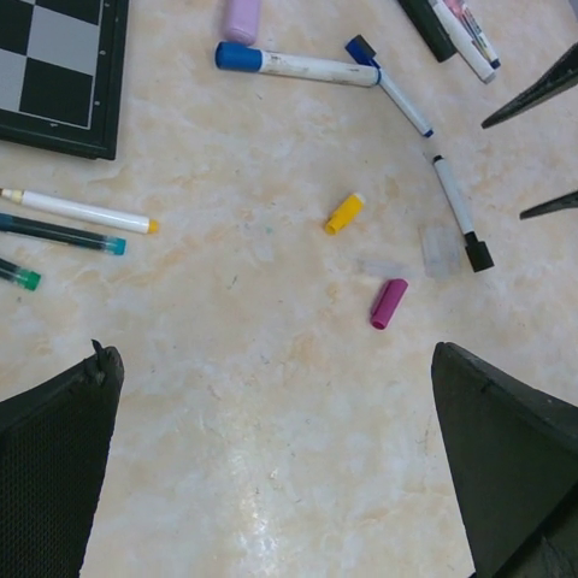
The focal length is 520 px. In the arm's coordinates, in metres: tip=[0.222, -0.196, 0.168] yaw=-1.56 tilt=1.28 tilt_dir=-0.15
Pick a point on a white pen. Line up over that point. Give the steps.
White pen: pixel (89, 213)
Where the gripper would land: (148, 419)
Error right in the image ≈ -0.046 m
Error up in the image ≈ 0.107 m
Image right, in the arm's axes = (cos(yaw), sin(yaw)) = (cos(-1.56), sin(-1.56)) = (0.011, -1.000)
Image up, in the arm's axes = (-sin(yaw), cos(yaw)) = (1.000, 0.011)
Move = error right × image right + error up × image up = -0.046 × (0.011, -1.000) + 0.107 × (1.000, 0.011) = (0.106, 0.047) m
Target = tip + move = (0.222, -0.196) + (0.106, 0.047) = (0.328, -0.149) m
Length of the move = √(0.106² + 0.047²) = 0.116 m
Already lined up (within 0.02 m)? 0.116 ≥ 0.02, so no
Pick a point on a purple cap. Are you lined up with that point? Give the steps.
Purple cap: pixel (394, 288)
Where the gripper would land: (148, 419)
Error right in the image ≈ 0.164 m
Error up in the image ≈ 0.099 m
Image right, in the arm's axes = (cos(yaw), sin(yaw)) = (cos(-1.56), sin(-1.56)) = (0.011, -1.000)
Image up, in the arm's axes = (-sin(yaw), cos(yaw)) = (1.000, 0.011)
Move = error right × image right + error up × image up = 0.164 × (0.011, -1.000) + 0.099 × (1.000, 0.011) = (0.101, -0.163) m
Target = tip + move = (0.222, -0.196) + (0.101, -0.163) = (0.323, -0.359) m
Length of the move = √(0.101² + (-0.163)²) = 0.192 m
Lined up (within 0.02 m)? 0.192 ≥ 0.02, so no
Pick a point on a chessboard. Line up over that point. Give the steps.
Chessboard: pixel (0, 69)
Where the gripper would land: (148, 419)
Error right in the image ≈ -0.102 m
Error up in the image ≈ 0.171 m
Image right, in the arm's axes = (cos(yaw), sin(yaw)) = (cos(-1.56), sin(-1.56)) = (0.011, -1.000)
Image up, in the arm's axes = (-sin(yaw), cos(yaw)) = (1.000, 0.011)
Move = error right × image right + error up × image up = -0.102 × (0.011, -1.000) + 0.171 × (1.000, 0.011) = (0.170, 0.104) m
Target = tip + move = (0.222, -0.196) + (0.170, 0.104) = (0.392, -0.092) m
Length of the move = √(0.170² + 0.104²) = 0.199 m
Already lined up (within 0.02 m)? 0.199 ≥ 0.02, so no
